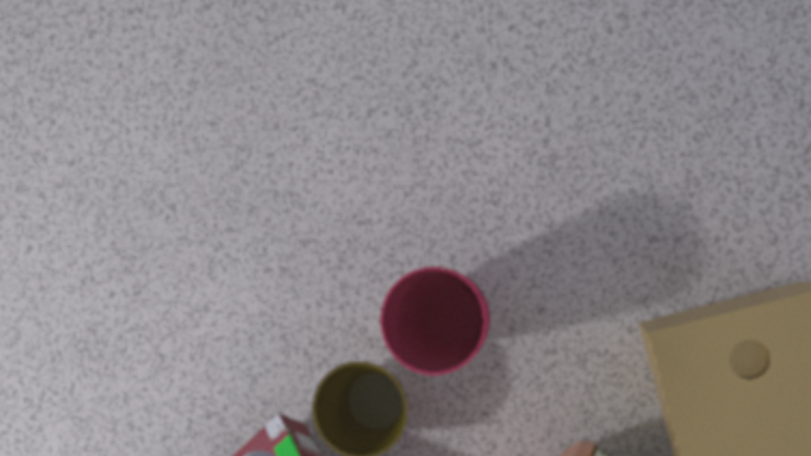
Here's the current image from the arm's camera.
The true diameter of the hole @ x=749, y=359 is 0.016 m.
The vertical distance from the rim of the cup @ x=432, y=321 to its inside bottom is 0.059 m.
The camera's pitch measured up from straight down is 13°.
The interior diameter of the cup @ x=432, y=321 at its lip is 0.044 m.
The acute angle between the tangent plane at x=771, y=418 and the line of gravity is 90°.
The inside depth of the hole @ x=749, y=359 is 0.007 m.
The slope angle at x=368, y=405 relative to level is 0°.
